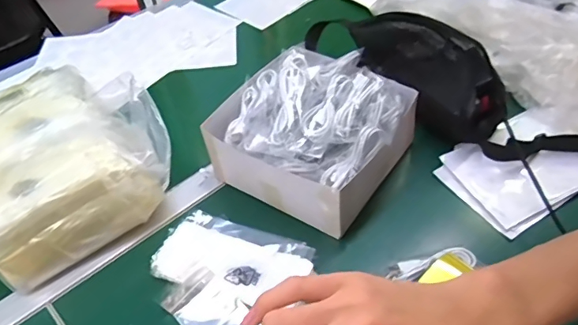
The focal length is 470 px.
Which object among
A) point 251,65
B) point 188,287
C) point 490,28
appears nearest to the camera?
point 188,287

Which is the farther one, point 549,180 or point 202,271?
point 549,180

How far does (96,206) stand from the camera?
1.802ft

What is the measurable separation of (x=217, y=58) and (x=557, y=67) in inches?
21.60

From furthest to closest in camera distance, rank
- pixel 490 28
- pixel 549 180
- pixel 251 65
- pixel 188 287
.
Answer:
1. pixel 251 65
2. pixel 490 28
3. pixel 549 180
4. pixel 188 287

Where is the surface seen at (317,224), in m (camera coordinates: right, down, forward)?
(0.036, 0.076, 0.569)

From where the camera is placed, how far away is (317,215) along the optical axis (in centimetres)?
55.9

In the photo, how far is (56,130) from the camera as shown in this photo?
561 millimetres

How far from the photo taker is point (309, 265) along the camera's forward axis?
0.531 m

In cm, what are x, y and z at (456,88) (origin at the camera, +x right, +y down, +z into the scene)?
(23.6, -10.4, 64.5)

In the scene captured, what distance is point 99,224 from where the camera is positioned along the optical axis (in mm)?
555

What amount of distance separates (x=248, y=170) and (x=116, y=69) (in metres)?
0.390

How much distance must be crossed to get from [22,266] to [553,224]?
60.4 cm

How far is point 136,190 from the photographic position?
1.794 ft

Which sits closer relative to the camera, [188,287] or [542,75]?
[188,287]

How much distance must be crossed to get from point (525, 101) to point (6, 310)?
737mm

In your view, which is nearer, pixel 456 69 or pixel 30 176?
pixel 30 176

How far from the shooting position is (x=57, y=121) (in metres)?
0.569

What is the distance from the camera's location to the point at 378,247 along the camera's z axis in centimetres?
55.0

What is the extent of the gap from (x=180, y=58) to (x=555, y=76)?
607 millimetres

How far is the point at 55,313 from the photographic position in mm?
537

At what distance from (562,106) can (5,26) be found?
1.494 meters

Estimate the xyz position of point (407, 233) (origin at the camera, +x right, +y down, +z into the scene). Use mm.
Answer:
(147, 88, 565)
